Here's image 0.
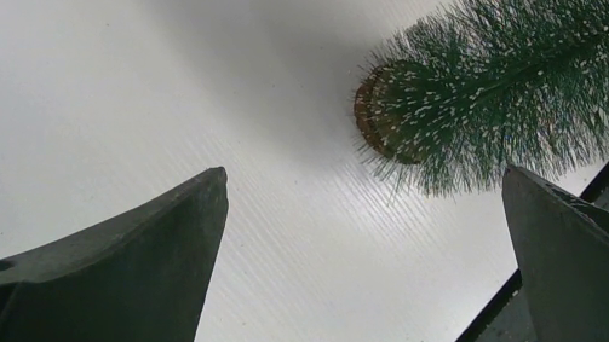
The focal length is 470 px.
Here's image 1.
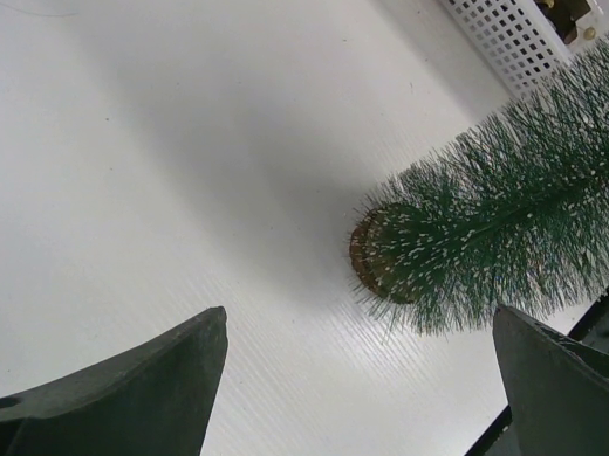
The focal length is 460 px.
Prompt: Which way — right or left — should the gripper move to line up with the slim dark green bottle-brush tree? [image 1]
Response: right

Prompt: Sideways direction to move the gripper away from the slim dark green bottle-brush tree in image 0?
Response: left

